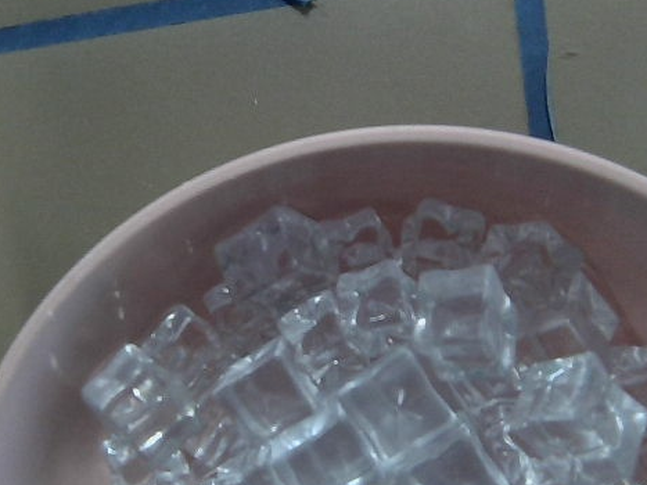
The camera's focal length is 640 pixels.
depth to pixel (529,182) (m) = 0.143
depth of pixel (273,96) (m) = 0.233
greater camera distance (pixel (288,51), pixel (151,349)) = pixel (288,51)
pixel (43,478) depth from viewpoint (m) = 0.160
